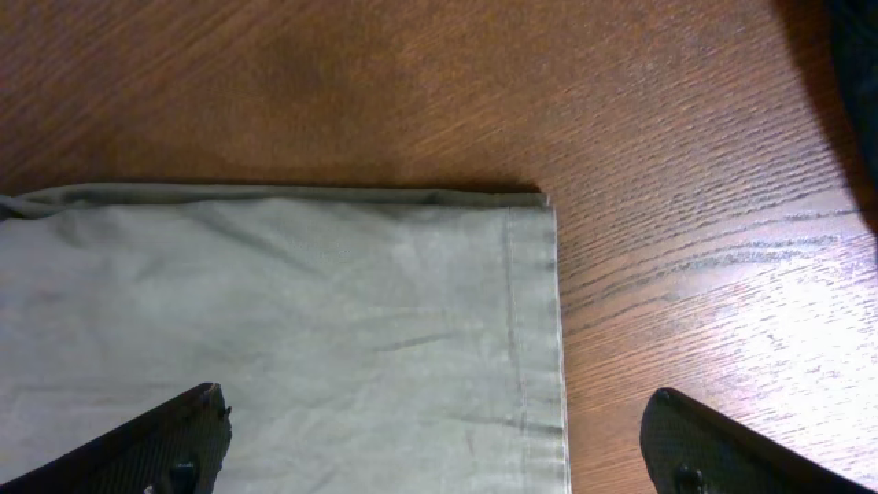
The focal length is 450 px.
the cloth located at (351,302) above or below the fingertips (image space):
above
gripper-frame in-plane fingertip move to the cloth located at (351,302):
left 0.040 meters, then down 0.041 meters
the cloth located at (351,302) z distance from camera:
0.210 meters
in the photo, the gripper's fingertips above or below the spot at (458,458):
above
